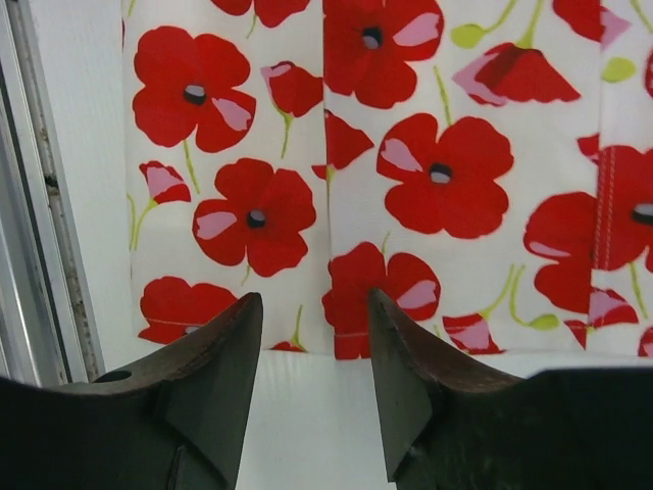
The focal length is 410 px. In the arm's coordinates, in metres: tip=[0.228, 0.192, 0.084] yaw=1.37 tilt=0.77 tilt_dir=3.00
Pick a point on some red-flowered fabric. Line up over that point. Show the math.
Red-flowered fabric: pixel (445, 155)
Where the gripper would land: (325, 273)
Gap right in the picture ≈ 0.058 m
Gap up in the picture ≈ 0.057 m
Picture right, in the arm's axes = (cos(yaw), sin(yaw)) = (cos(1.37), sin(1.37)) = (0.199, 0.980)
Picture up, in the arm's axes = (-sin(yaw), cos(yaw)) = (-0.980, 0.199)
Move = gap right × picture right + gap up × picture up = 0.058 × (0.199, 0.980) + 0.057 × (-0.980, 0.199) = (-0.044, 0.068) m
Target = tip + move = (0.228, 0.192) + (-0.044, 0.068) = (0.184, 0.260) m
Length of the move = √((-0.044)² + 0.068²) = 0.081 m
Lined up before the move (within 0.02 m)? 0.081 ≥ 0.02, so no
